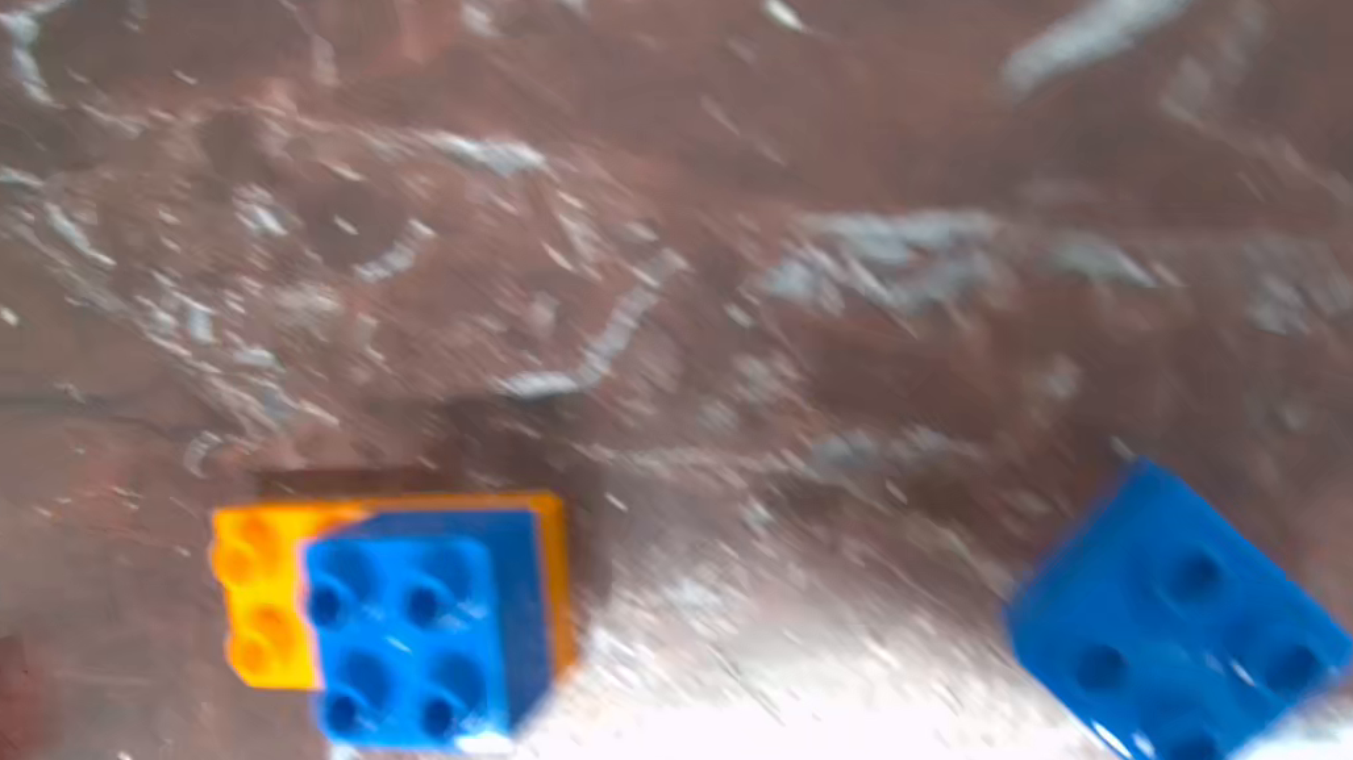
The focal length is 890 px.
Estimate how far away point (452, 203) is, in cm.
15.1
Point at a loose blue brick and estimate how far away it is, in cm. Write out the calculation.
Location: (1177, 634)
Edges: (1094, 729), (1257, 549)
Span in the image = √((1257 − 1094)² + (729 − 549)²) = 243 px
Actual span ≈ 3.1 cm
Distance = focal length × actual span / span in the image = 890 × 3.1 / 243 = 11.4 cm
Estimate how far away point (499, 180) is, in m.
0.15
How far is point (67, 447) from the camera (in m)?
0.18
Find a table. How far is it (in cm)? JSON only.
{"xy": [844, 243], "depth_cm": 13.9}
